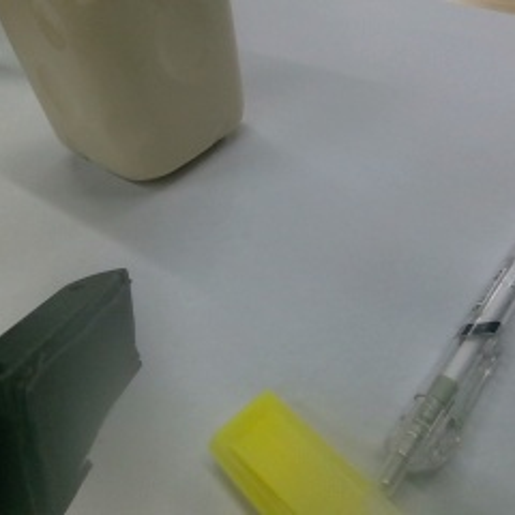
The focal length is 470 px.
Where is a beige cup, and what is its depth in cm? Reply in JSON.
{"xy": [127, 61], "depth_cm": 17.9}
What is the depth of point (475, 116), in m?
0.25
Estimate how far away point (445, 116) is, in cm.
25.5
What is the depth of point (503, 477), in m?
0.12
